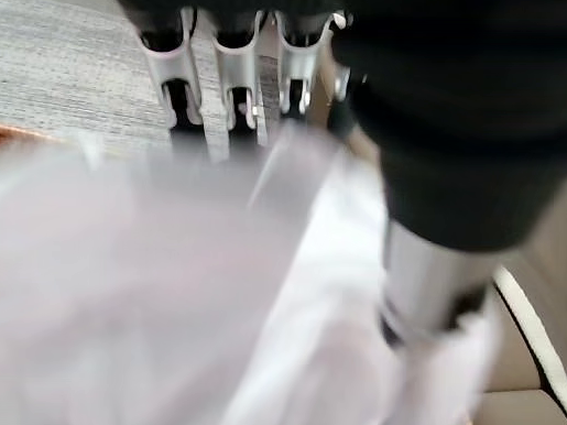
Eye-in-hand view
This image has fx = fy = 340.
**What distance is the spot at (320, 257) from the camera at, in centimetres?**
About 17.7 cm

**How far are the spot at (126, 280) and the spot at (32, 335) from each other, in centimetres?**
About 4.6 cm

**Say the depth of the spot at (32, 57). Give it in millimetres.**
About 765 mm

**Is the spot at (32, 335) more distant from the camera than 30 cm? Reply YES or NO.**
NO

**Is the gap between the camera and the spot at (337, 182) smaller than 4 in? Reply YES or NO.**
NO

